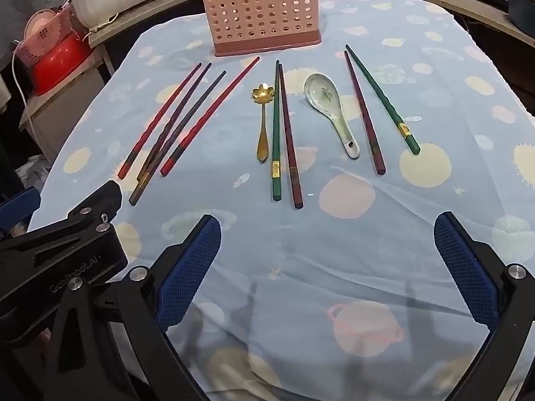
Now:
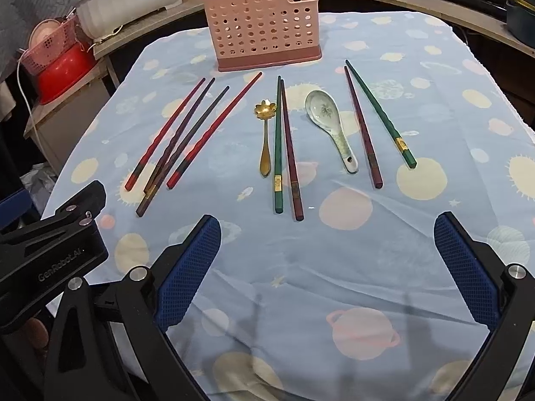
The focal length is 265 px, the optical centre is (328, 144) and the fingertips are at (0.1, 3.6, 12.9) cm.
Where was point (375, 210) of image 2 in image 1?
[377, 197]
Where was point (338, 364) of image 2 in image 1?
[340, 362]
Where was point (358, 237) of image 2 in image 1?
[359, 226]
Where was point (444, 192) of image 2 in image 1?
[449, 179]
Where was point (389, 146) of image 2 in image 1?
[391, 131]
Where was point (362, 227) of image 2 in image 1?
[364, 215]
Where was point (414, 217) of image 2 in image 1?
[418, 204]
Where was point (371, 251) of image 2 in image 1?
[372, 240]
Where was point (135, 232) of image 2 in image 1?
[128, 221]
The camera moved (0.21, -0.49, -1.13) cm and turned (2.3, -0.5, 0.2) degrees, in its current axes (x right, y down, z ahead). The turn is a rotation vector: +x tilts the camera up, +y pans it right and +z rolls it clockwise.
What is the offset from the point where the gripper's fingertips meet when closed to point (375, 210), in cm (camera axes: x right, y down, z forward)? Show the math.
Match in image 1: (377, 197)
Lens distortion: small
With the camera's turn undone = (377, 197) rotated by (-2.3, 0.5, -0.2) degrees = (380, 208)
Disparity in x = 380 - 375 = 5 px, too small to triangulate
Estimated depth: about 22.8 cm
Right of the camera: about 4.2 cm
Down from the camera: about 5.9 cm
Offset = (right, down, depth) - fingertips = (4.2, 5.9, 22.8) - (0.1, 3.6, 12.9) = (4.1, 2.3, 9.9) cm
Between the fingers? no
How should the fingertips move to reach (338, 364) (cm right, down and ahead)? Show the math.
Match in image 1: (340, 362)
Lens distortion: too large to triangulate
Estimated depth: about 13.3 cm
Right of the camera: about 0.7 cm
Down from the camera: about 15.0 cm
Offset = (right, down, depth) - fingertips = (0.7, 15.0, 13.3) - (0.1, 3.6, 12.9) = (0.6, 11.4, 0.4) cm
Between the fingers? no
